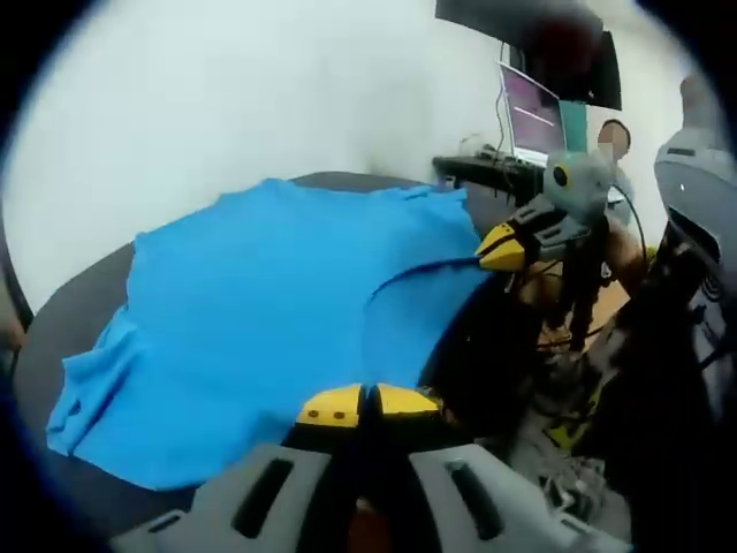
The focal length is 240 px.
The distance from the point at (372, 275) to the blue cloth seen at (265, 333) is 0.107 m.
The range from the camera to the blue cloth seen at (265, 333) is 0.163 m.
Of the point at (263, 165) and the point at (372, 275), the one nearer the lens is the point at (372, 275).
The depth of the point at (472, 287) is 0.206 m.
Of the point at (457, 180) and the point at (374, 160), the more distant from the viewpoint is the point at (457, 180).
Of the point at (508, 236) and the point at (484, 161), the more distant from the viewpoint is the point at (484, 161).
